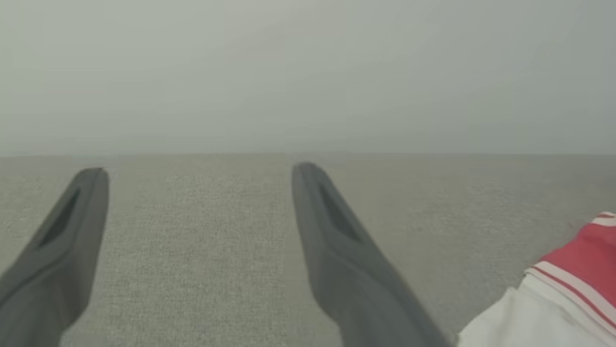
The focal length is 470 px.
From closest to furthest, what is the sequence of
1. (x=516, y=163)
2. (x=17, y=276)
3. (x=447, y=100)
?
1. (x=17, y=276)
2. (x=516, y=163)
3. (x=447, y=100)

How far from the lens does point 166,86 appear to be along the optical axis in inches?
23.81

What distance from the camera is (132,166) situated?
0.43 metres

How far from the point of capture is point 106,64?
57.9cm

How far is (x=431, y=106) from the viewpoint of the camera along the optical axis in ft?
2.22

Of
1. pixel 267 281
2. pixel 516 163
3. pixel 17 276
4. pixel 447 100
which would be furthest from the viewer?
pixel 447 100

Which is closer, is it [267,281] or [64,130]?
[267,281]

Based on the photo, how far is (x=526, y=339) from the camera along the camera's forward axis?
266 millimetres

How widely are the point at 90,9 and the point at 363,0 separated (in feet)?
1.13

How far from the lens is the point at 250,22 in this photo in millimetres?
578

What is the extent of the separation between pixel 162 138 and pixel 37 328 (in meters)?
0.60

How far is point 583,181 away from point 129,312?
409mm

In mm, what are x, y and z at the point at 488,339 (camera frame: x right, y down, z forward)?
(92, 86, 265)

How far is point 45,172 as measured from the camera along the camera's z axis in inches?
16.38

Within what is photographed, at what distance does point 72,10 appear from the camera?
53.8 cm

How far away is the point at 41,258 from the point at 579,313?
1.033ft

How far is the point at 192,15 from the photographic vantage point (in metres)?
0.56

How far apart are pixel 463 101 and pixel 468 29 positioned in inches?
3.94

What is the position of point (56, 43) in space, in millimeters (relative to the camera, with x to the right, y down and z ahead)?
(-329, -171, 554)

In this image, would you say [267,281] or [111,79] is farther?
[111,79]

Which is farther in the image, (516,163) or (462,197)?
(516,163)

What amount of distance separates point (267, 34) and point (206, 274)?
0.38m

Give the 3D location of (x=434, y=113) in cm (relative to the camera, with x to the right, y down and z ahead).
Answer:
(17.2, -8.5, 68.2)
